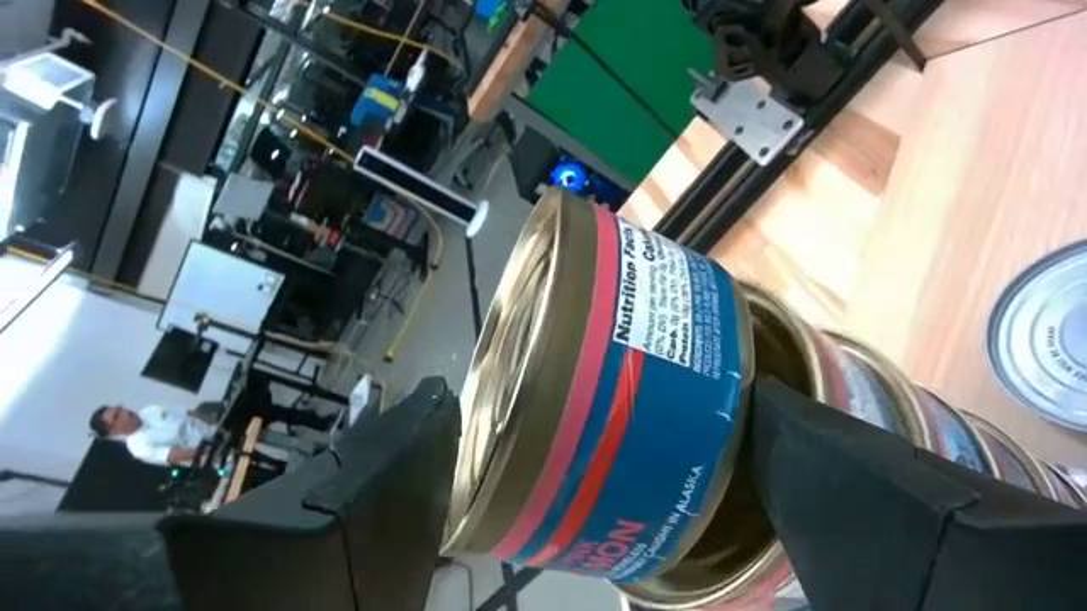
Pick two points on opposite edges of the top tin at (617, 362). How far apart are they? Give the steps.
True size ≈ 7.1 cm
Endpoints: (556, 570), (655, 234)
Apparent size = sqrt((655 - 556)^2 + (570 - 234)^2) = 350 px
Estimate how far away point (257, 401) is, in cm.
383.7
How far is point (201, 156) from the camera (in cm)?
402.5
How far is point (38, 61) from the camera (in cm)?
346.9
